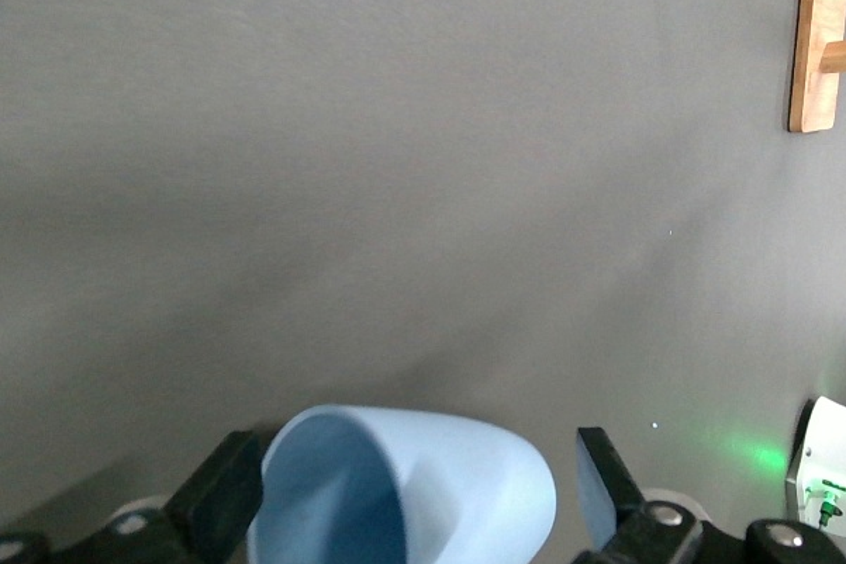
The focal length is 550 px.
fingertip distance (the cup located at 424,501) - 1.0 centimeters
